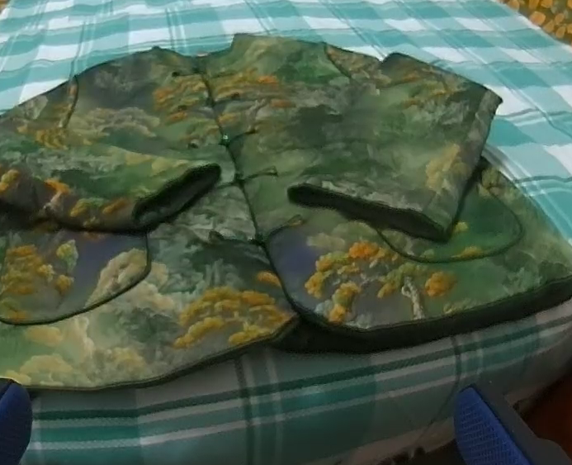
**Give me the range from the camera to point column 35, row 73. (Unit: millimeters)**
It's roughly 789 mm from the lens.

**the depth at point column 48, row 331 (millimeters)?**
It's 346 mm away.

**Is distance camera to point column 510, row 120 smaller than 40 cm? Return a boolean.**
false

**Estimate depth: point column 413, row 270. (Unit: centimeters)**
40.2 cm, roughly.

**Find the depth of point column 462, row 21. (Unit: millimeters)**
Somewhere near 1038 mm.

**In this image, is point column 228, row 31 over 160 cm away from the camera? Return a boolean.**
false

